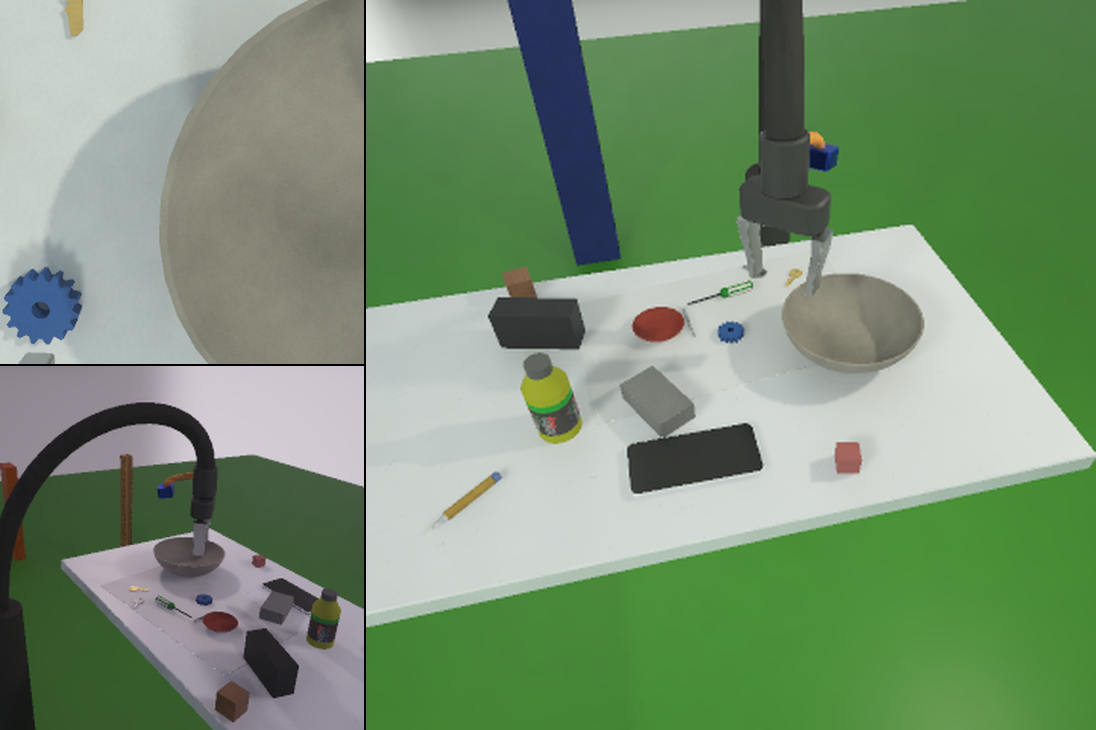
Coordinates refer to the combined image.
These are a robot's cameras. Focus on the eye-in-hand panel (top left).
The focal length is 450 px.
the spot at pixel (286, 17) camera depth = 15.8 cm
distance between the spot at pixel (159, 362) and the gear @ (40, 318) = 6.8 cm
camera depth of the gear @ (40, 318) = 22.8 cm
